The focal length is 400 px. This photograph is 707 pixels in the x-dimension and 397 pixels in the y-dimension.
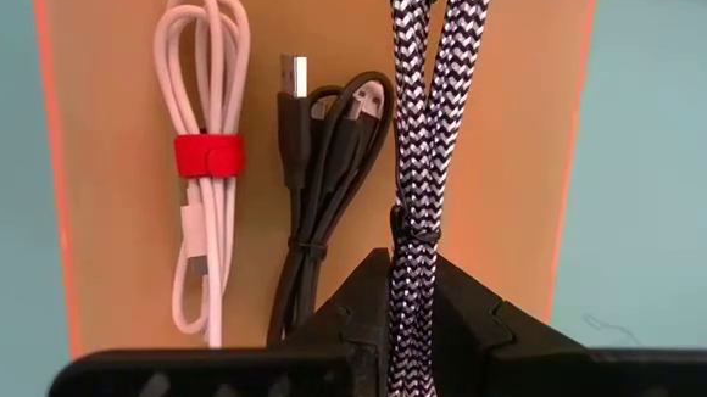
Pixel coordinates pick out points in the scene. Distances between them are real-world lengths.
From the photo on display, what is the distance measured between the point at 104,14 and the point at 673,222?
0.278 metres

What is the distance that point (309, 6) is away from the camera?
0.153m

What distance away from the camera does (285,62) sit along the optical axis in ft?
0.444

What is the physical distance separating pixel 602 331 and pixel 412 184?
0.193 m

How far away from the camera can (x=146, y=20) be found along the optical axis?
14.3cm

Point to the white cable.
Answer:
[195, 228]

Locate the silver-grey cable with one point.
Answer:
[426,108]

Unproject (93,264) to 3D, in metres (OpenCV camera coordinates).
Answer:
(-0.102, 0.026, 0.158)

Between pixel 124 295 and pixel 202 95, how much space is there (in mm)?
87

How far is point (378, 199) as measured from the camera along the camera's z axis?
0.172 m

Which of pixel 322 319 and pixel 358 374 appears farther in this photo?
pixel 322 319

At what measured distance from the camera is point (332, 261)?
17.4 cm

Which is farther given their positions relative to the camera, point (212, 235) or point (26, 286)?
point (26, 286)

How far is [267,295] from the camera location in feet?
0.565

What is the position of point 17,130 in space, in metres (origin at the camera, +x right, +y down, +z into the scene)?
(-0.121, -0.024, 0.146)

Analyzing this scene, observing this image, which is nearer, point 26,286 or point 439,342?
point 439,342

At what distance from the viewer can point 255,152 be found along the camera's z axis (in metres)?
0.160

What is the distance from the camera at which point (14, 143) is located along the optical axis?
14.6 centimetres

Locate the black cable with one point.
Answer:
(323, 183)

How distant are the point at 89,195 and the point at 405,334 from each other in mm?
133
